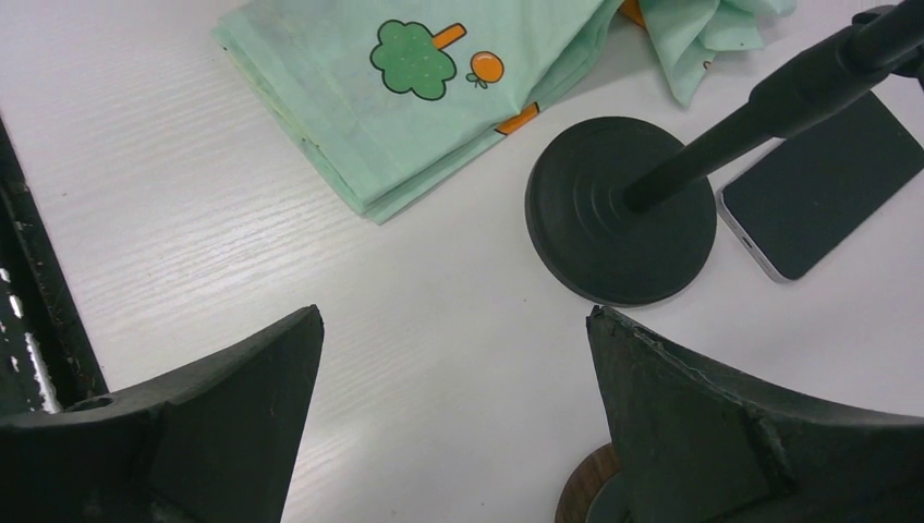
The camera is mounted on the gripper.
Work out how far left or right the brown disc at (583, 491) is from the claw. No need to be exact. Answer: 64 mm right
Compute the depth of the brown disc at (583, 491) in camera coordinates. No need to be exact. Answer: 234 mm
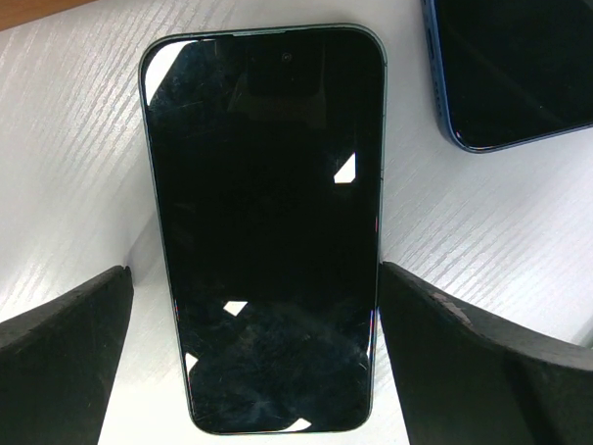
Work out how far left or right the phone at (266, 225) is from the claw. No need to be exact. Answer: 5 mm right
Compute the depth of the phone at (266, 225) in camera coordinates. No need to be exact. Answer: 138 mm
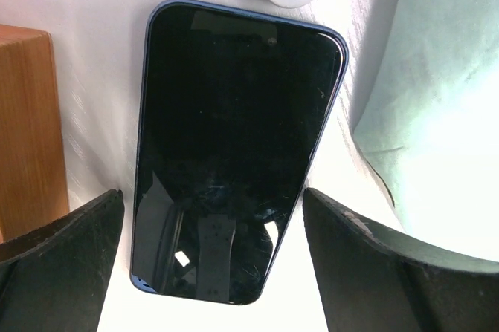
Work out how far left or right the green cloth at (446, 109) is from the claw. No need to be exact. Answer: 77 mm right
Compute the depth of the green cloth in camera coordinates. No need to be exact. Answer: 103 mm
